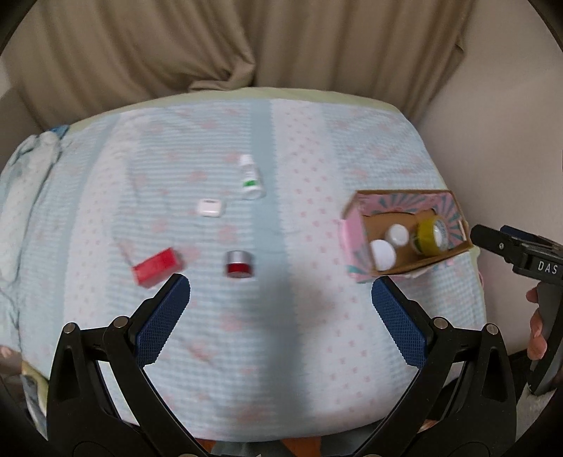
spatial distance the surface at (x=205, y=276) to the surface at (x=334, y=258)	26.1 centimeters
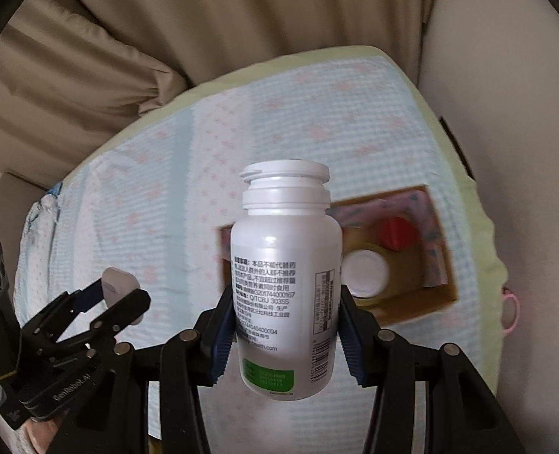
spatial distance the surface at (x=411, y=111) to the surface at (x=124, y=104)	93.0 centimeters
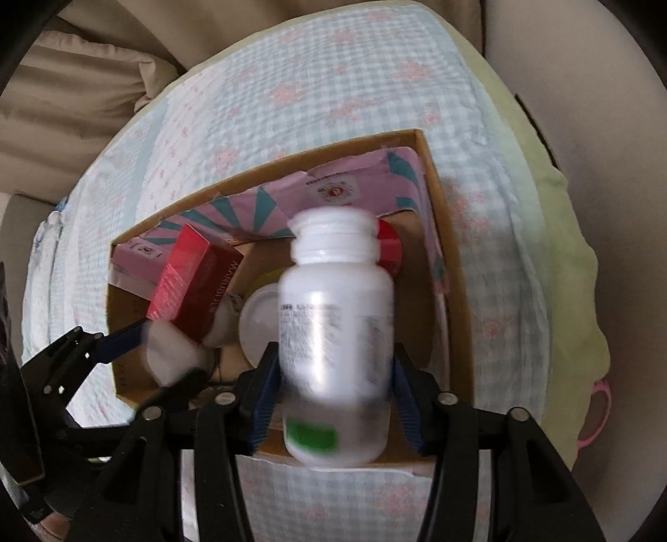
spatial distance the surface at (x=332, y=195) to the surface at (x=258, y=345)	11.4 centimeters
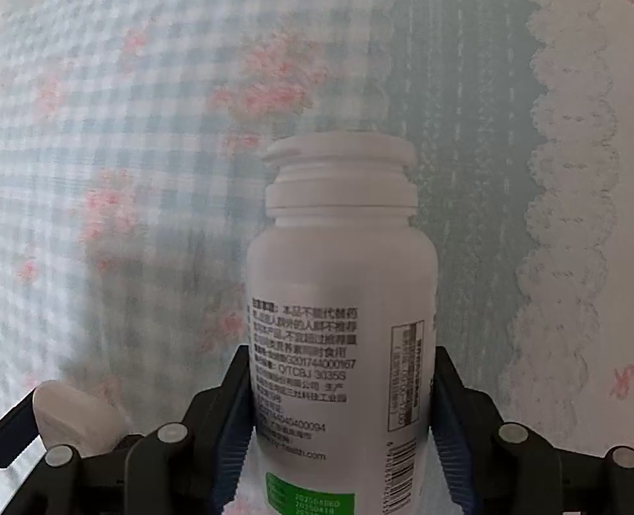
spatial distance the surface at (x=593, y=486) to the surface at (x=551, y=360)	7.3 centimeters
